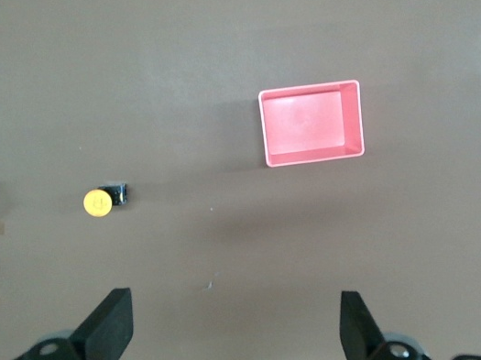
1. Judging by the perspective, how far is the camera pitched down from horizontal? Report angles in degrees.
80°
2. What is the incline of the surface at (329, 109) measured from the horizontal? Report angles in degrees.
2°
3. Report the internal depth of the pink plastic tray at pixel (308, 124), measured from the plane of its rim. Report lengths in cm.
6 cm
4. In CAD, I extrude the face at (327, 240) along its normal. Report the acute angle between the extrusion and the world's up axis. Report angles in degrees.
0°
